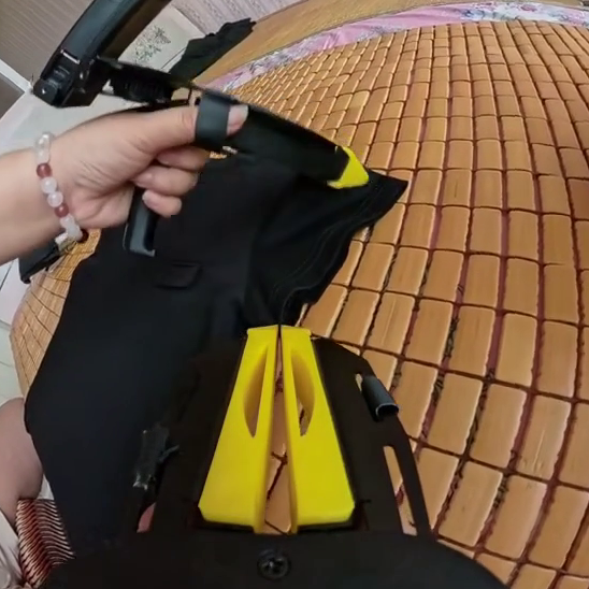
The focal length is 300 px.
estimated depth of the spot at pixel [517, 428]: 11.8 cm.
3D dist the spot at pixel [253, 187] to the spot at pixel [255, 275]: 12.5 cm.
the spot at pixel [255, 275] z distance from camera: 26.0 cm.
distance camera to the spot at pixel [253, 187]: 32.8 cm.
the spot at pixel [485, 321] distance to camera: 15.4 cm.
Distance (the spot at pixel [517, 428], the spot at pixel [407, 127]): 28.0 cm.
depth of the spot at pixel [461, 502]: 11.3 cm.
